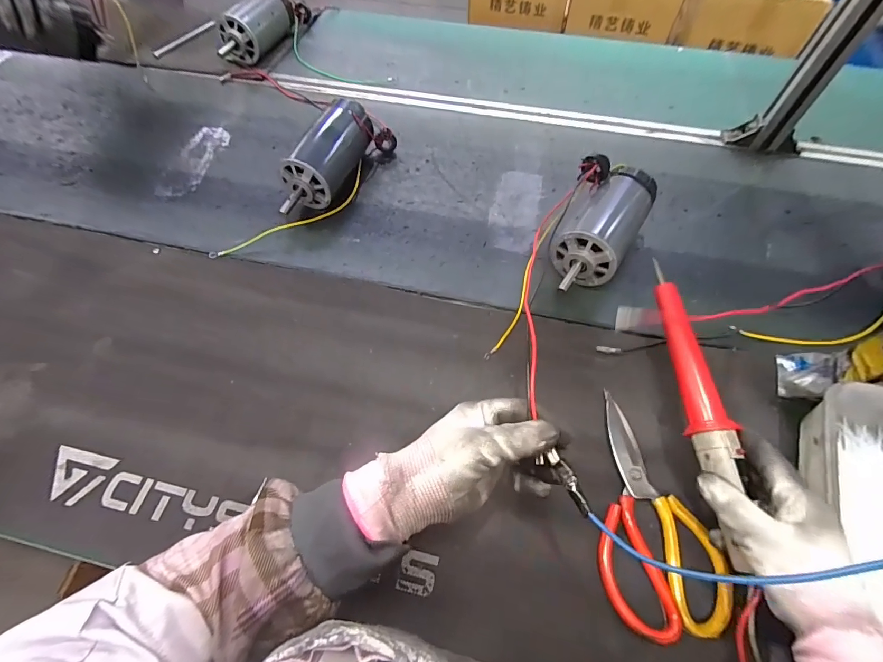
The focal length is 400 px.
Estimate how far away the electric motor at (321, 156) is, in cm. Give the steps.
Endpoints: (361, 105), (283, 214)
Physical size ≈ 19.6 cm
Size in the image = √((361 − 283)² + (214 − 105)²) = 134 px
Distance = focal length × physical size / size in the image = 400 × 19.6 / 134 = 58.5 cm
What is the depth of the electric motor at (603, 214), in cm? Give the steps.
Endpoints: (616, 166), (567, 291)
Physical size ≈ 17.0 cm
Size in the image = √((616 − 567)² + (291 − 166)²) = 134 px
Distance = focal length × physical size / size in the image = 400 × 17.0 / 134 = 50.7 cm
